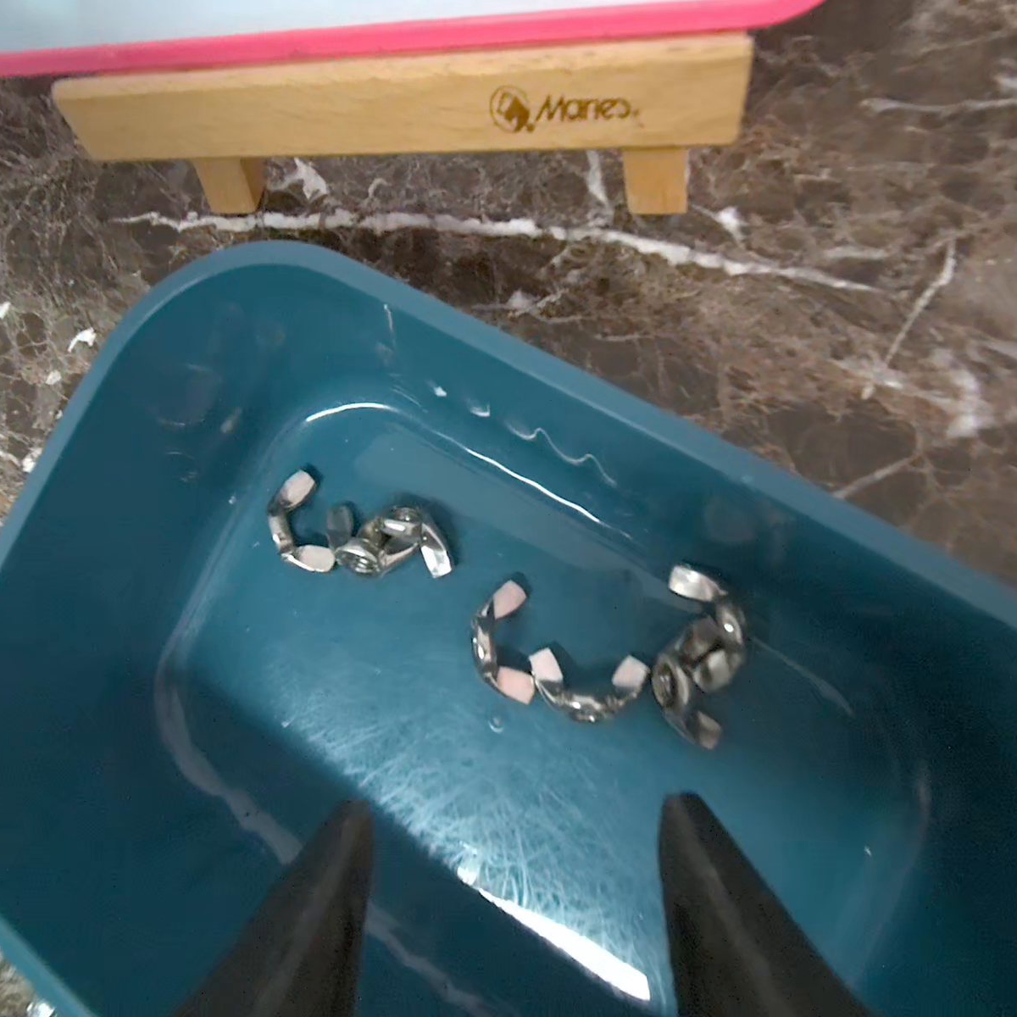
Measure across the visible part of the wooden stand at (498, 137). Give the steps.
True size: about 16.6 cm
Edge pixels: (158, 160), (740, 121)
Apparent size = sqrt((740 - 158)^2 + (160 - 121)^2) = 583 px
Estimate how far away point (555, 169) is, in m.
0.198
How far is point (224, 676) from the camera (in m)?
0.192
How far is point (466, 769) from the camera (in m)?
0.174
